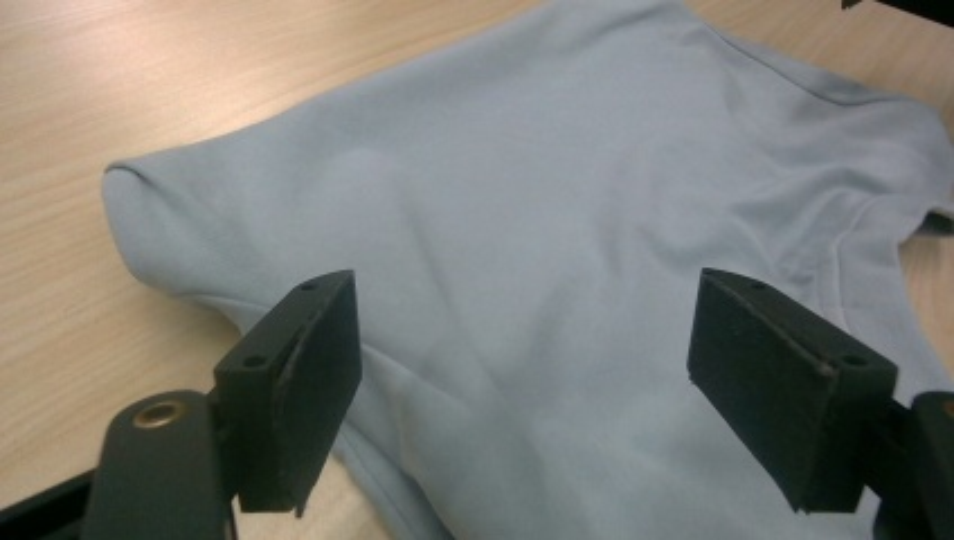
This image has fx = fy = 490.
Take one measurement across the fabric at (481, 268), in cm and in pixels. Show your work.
Actual size ≈ 29.8 cm
Opposite edges: (128, 266), (898, 271)
Size in the image = √((898 - 128)² + (271 - 266)²) = 770 px
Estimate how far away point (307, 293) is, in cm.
9.2
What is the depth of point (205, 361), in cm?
15.7
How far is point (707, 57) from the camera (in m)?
0.32
